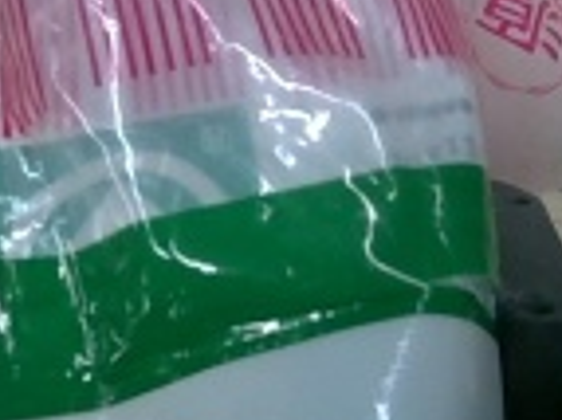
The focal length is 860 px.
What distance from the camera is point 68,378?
0.077 metres

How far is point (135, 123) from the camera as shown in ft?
0.260

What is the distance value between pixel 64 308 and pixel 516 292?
0.043 metres

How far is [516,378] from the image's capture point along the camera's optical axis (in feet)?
0.257

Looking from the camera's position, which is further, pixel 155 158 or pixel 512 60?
pixel 512 60

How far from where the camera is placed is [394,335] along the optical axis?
7.4 centimetres

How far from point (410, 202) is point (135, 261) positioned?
0.025 meters

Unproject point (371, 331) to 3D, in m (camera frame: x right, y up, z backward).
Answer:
(0.008, -0.011, -0.074)

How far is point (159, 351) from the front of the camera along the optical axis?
7.6 cm

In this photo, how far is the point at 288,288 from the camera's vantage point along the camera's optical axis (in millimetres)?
75

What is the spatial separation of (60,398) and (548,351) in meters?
0.044

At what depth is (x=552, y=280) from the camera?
0.085 m

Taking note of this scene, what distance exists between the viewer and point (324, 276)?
75mm

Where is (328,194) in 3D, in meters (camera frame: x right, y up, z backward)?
(0.004, 0.001, -0.076)
